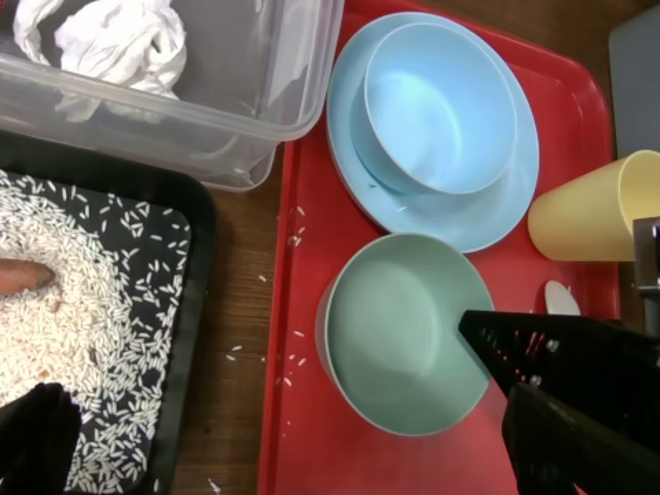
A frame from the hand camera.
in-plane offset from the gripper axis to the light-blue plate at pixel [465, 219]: Right by 13.4 cm, down by 5.7 cm.
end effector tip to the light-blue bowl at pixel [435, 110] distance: 31.2 cm.
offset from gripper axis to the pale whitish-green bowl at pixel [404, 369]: Right by 7.9 cm, down by 13.7 cm.
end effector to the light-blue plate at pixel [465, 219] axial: 24.4 cm.
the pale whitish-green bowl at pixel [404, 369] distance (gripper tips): 23.1 cm.
